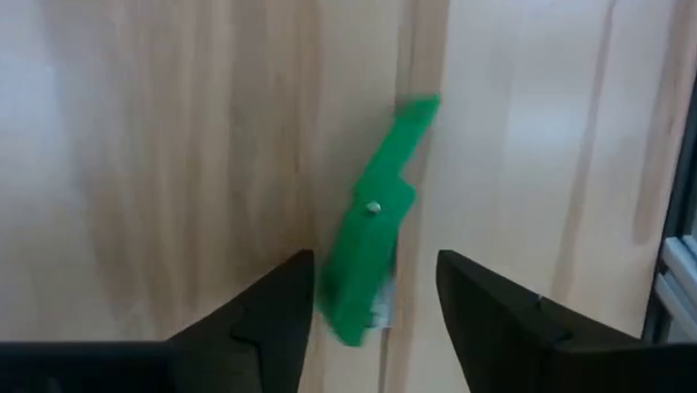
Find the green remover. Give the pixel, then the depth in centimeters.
[371, 224], 10.6 centimetres

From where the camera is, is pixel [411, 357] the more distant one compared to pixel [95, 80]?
Yes.

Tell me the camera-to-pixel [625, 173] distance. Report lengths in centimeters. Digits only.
15.9

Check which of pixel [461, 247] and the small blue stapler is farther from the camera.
Not in view.

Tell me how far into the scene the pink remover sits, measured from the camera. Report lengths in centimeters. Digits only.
No pink remover in view.

